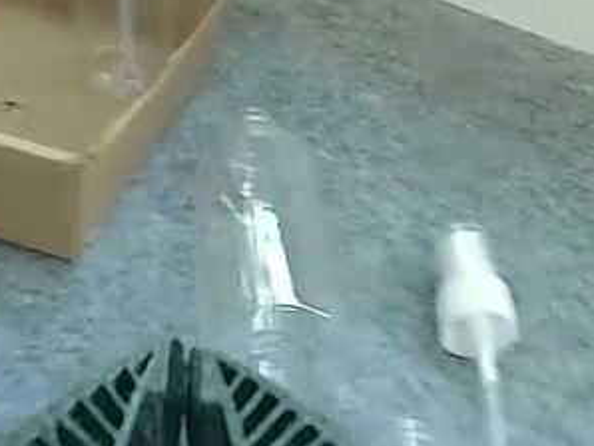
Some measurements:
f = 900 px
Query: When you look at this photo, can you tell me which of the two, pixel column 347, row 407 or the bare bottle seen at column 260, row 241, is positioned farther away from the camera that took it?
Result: the bare bottle seen at column 260, row 241
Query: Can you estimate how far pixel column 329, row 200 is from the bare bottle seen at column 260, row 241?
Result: 36 millimetres
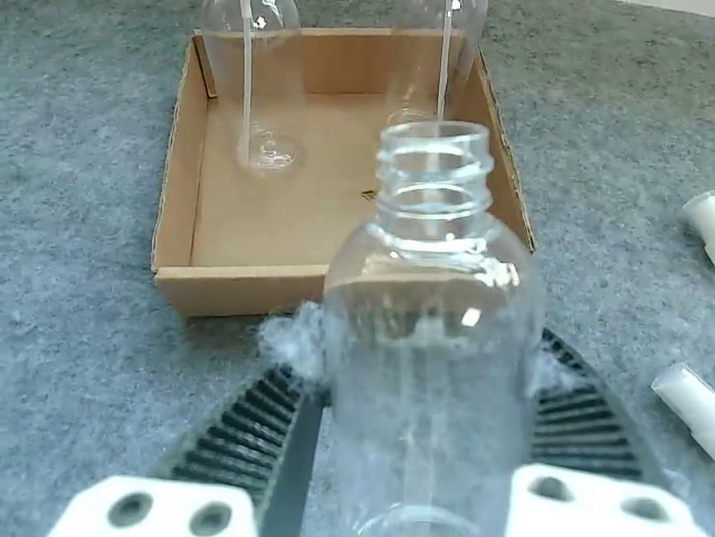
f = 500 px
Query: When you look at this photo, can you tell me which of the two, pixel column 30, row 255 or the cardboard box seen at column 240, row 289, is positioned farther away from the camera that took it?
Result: pixel column 30, row 255
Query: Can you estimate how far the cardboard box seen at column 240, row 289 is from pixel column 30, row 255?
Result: 119 millimetres
